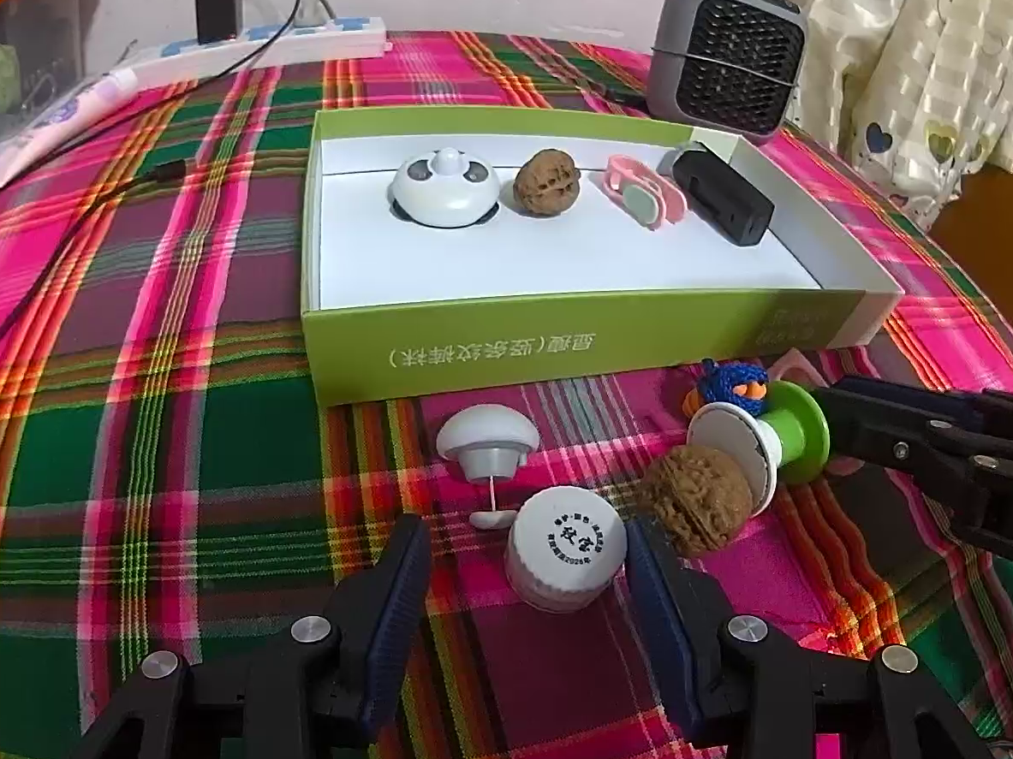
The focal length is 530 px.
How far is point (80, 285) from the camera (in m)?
0.159
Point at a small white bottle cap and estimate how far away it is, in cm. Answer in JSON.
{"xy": [567, 539], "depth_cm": 11.5}
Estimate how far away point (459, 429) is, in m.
0.127
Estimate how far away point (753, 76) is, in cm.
30.8
